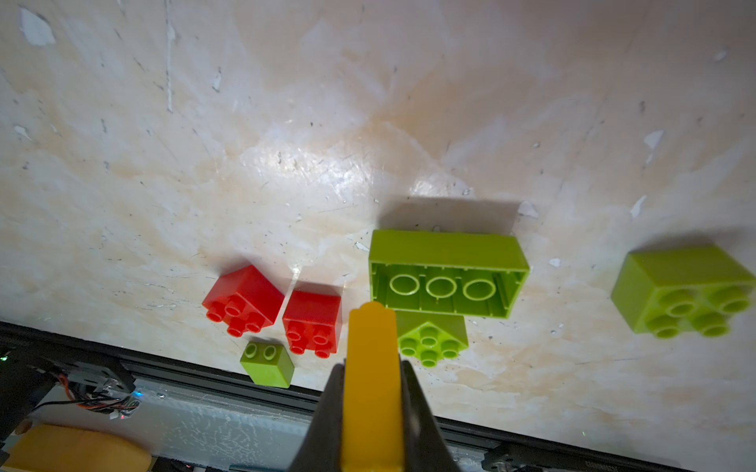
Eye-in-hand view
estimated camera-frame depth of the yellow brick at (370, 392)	7 cm
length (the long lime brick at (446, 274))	6 cm
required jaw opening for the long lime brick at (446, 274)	4 cm
